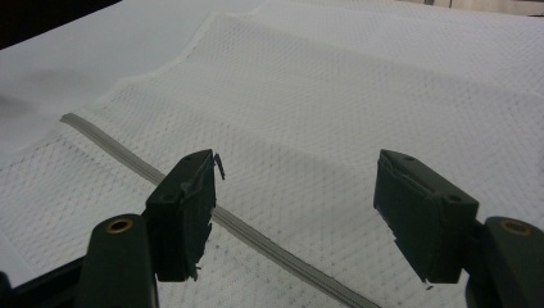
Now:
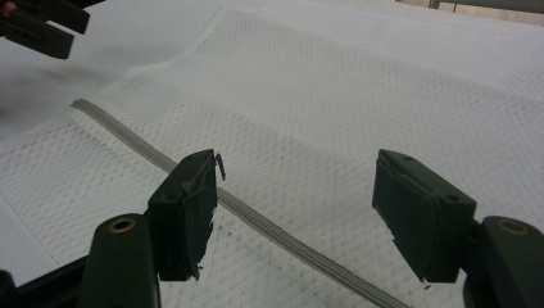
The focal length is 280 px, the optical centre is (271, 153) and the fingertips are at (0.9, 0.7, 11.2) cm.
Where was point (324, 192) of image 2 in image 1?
[313, 200]
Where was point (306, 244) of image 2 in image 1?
[294, 254]
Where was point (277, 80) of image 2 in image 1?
[267, 85]
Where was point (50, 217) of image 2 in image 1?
[39, 236]
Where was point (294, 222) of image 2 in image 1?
[283, 232]
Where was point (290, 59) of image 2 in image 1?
[280, 63]
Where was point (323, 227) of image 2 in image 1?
[313, 237]
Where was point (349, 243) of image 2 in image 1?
[338, 252]
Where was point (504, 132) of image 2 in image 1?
[498, 129]
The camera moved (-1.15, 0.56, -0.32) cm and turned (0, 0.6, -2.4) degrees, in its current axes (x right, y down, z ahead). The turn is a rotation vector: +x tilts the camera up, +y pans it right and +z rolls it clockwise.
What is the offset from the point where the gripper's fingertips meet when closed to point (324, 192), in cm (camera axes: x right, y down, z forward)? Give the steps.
In image 1: (313, 200)
Lens distortion: small
Without the rotation = (313, 200) rotated by (0, -0.6, 2.4) degrees = (308, 202)
Shift in x = 308 - 324 = -16 px
Pixels from centre = 308 - 271 = 37 px
Depth = (focal length * move right - pixels from centre * move ahead) / shift = (280 * (-1.15) - 37 * (-0.32)) / (-16) = (-322 - (-11.84)) / (-16) = -310.16 / (-16) = 19.4 cm
Right of the camera = (x - centre x) * depth / focal length = (324 - 271) * 19.4 / 280 = 3.7 cm
Down from the camera = (y - centre y) * depth / focal length = (192 - 153) * 19.4 / 280 = 2.7 cm
Offset = (right, down, depth) - fingertips = (3.7, 2.7, 19.4) - (0.9, 0.7, 11.2) = (2.8, 2.0, 8.2) cm
Would closing now pinch that exact spot? no
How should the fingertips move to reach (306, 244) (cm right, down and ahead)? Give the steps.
In image 1: (294, 254)
Lens distortion: small
Without the rotation = (294, 254) rotated by (0, -0.6, 2.4) degrees = (287, 255)
Shift in x = 287 - 306 = -19 px
Pixels from centre = 287 - 271 = 16 px
Depth = (focal length * move right - pixels from centre * move ahead) / shift = (280 * (-1.15) - 16 * (-0.32)) / (-19) = (-322 - (-5.12)) / (-19) = -316.88 / (-19) = 16.7 cm
Right of the camera = (x - centre x) * depth / focal length = (306 - 271) * 16.7 / 280 = 2.1 cm
Down from the camera = (y - centre y) * depth / focal length = (244 - 153) * 16.7 / 280 = 5.4 cm
Offset = (right, down, depth) - fingertips = (2.1, 5.4, 16.7) - (0.9, 0.7, 11.2) = (1.2, 4.7, 5.5) cm
Would closing now pinch that exact spot? no
